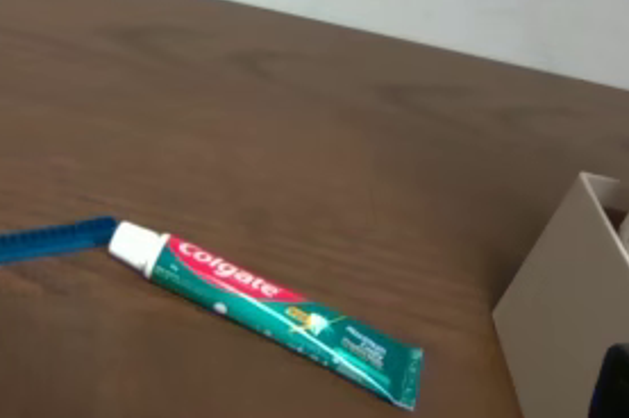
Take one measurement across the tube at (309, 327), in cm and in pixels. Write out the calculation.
Physical size ≈ 14.5 cm
Edge pixels: (116, 231), (417, 381)
Size in pixels = sqrt((417 - 116)^2 + (381 - 231)^2) = 336 px
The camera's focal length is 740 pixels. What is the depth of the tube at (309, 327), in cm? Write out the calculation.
Depth = focal length * physical size / size in pixels = 740 * 14.5 / 336 = 31.9 cm
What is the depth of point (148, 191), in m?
0.39
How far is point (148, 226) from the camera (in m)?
0.37
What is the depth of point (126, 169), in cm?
40.1
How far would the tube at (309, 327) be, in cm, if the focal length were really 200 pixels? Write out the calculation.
Depth = focal length * physical size / size in pixels = 200 * 14.5 / 336 = 8.6 cm
